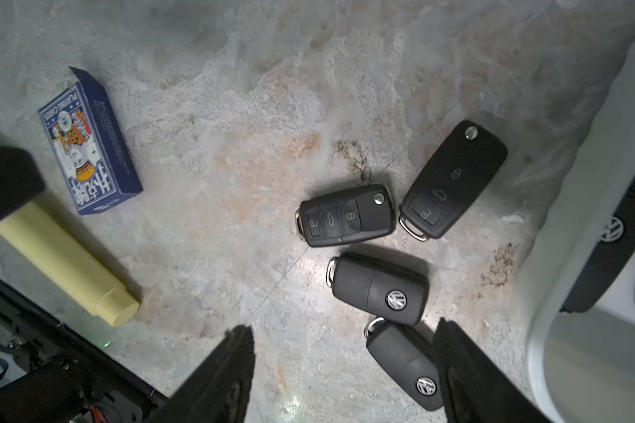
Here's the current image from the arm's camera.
Is the storage box near <78, 117> too wide for gripper fingers that max out at 140 mm?
1) Yes 2) No
=> 2
To get to the black car key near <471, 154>, which way along the depth axis does the storage box near <78, 117> move, closer to the camera or farther from it?
1) farther 2) closer
=> 2
In terms of the image's left and right, which way does the black car key go to reach the storage box near <78, 117>?
1) right 2) left
=> 2
